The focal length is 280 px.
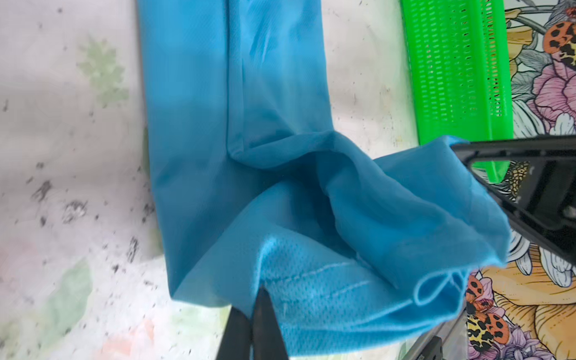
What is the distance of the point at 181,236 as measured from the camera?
16.3 centimetres

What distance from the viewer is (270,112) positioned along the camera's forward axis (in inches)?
8.19

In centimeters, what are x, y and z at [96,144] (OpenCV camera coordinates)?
(-9.9, -1.7, 13.4)

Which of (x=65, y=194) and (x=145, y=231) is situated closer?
(x=65, y=194)

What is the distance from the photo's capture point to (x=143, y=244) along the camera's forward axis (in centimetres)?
15.4

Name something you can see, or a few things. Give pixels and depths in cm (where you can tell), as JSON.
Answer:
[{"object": "blue cloth", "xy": [235, 81], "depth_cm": 18.9}, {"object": "green mesh basket", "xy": [455, 51]}]

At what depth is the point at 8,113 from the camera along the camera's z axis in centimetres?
10.7

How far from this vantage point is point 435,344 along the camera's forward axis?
511 millimetres

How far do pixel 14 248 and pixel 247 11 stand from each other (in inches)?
7.53

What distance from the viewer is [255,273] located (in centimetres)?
9.4

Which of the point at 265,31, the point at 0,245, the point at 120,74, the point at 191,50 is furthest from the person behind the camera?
the point at 265,31

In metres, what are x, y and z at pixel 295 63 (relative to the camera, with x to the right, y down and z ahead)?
(0.006, -0.096, 0.240)

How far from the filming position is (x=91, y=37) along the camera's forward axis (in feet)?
0.423

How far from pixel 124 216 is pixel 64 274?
35 millimetres

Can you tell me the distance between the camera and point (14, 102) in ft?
0.354

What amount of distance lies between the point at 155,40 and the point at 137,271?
125 millimetres

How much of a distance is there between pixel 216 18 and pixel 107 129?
0.331 ft

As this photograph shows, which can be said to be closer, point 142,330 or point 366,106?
point 142,330
